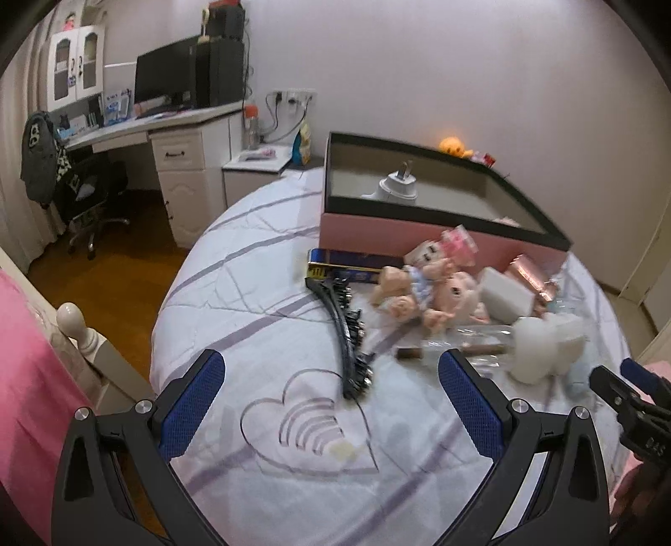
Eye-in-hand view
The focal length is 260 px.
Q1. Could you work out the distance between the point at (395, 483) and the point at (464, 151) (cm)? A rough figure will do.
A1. 140 cm.

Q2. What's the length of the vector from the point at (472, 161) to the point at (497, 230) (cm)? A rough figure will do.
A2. 25 cm.

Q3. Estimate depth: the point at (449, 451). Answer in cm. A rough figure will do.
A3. 10 cm.

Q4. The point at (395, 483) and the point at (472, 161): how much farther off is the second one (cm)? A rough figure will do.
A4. 27 cm.

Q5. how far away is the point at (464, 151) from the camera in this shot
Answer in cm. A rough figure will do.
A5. 108 cm.

